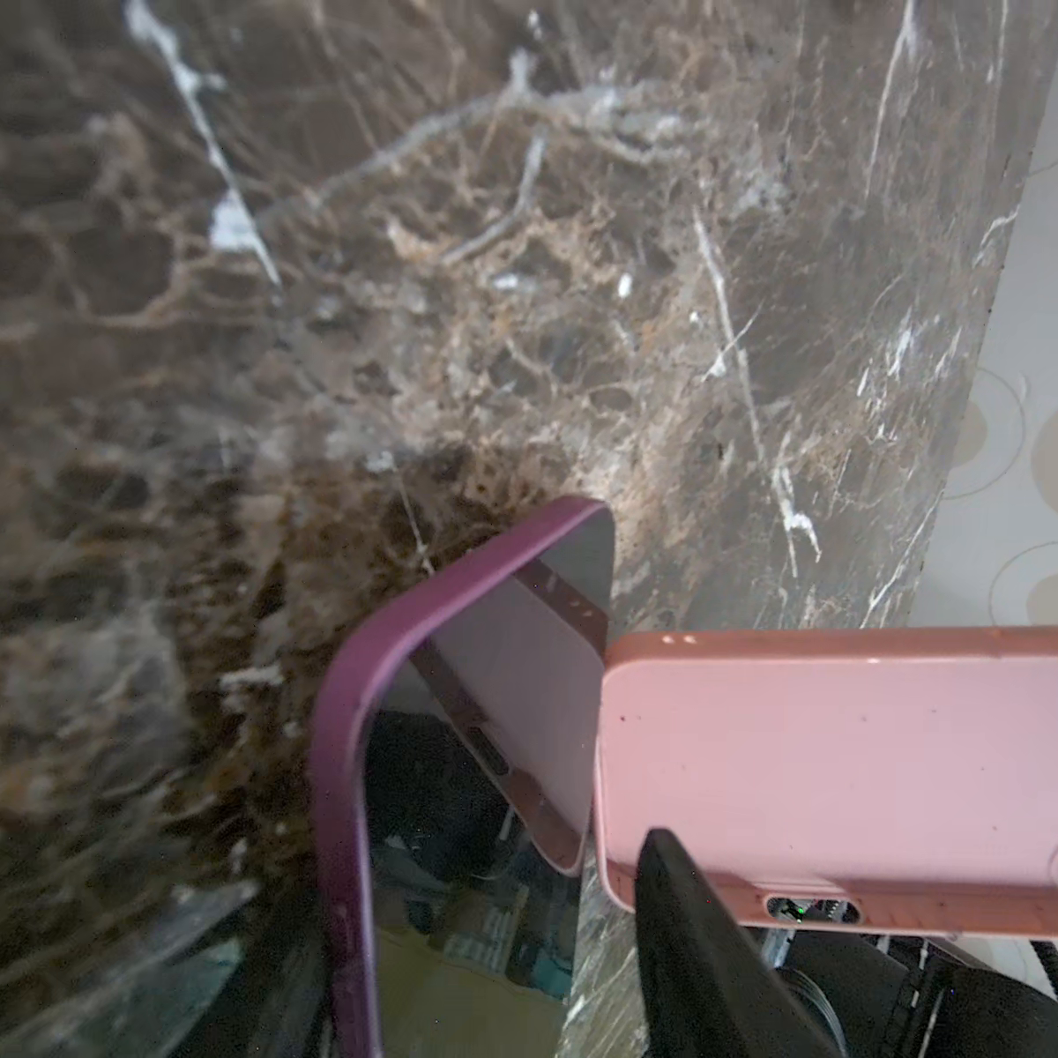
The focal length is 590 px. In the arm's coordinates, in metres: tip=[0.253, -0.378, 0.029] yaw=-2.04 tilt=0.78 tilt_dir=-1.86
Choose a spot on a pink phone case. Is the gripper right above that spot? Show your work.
Pink phone case: at (909, 773)
Spot straight below the gripper: (414, 804)
Offset right in the picture ≈ 0.085 m
Offset up in the picture ≈ -0.009 m, ignoring height (the point only appears above the landing spot because of the viewpoint)
Picture right, in the arm's axes = (cos(yaw), sin(yaw)) = (cos(-2.04), sin(-2.04)) = (-0.452, -0.892)
Picture up, in the arm's axes = (-sin(yaw), cos(yaw)) = (0.892, -0.452)
Move = offset right · picture right + offset up · picture up = 0.085 · (-0.452, -0.892) + (-0.009) · (0.892, -0.452) = (-0.046, -0.072) m
New position = tip + move = (0.253, -0.378) + (-0.046, -0.072) = (0.207, -0.450) m
Length of the move = √((-0.046)² + (-0.072)²) = 0.085 m
Lined up (within 0.02 m)? 0.085 ≥ 0.02, so no
